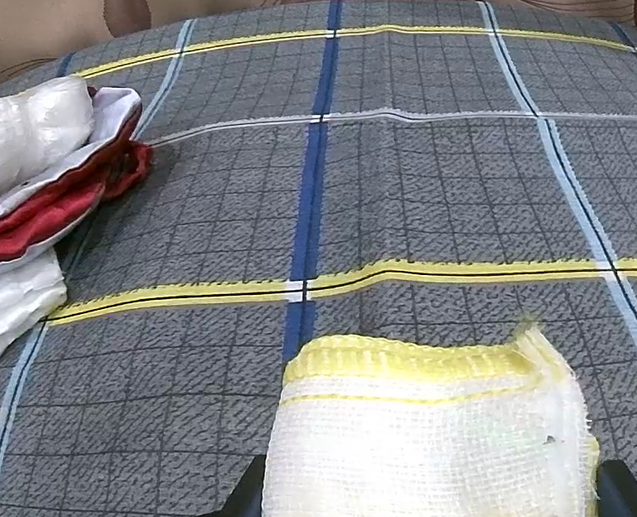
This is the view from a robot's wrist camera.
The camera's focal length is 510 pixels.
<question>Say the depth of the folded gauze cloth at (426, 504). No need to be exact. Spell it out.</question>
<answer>eighty-three millimetres</answer>
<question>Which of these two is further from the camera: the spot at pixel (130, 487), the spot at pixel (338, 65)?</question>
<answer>the spot at pixel (338, 65)</answer>
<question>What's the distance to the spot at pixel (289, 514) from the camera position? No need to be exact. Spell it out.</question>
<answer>eighty-six millimetres</answer>
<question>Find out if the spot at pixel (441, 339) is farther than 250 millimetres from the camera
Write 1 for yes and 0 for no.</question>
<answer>0</answer>
